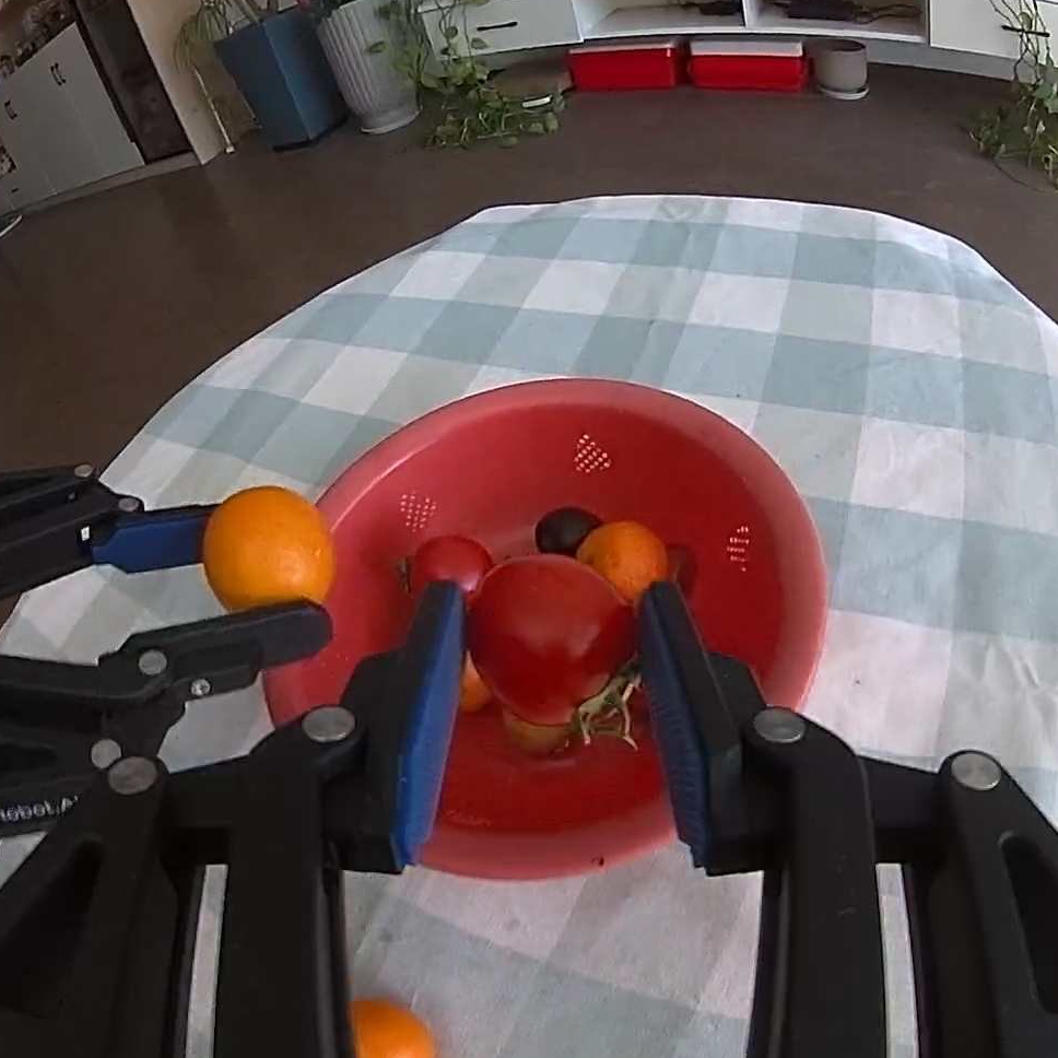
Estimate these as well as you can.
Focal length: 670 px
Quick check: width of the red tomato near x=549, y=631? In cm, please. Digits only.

2.9

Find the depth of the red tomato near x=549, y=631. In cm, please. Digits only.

11.3

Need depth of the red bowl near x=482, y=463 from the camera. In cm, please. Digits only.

29.0

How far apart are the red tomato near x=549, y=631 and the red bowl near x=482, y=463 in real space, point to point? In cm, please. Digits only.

18.0

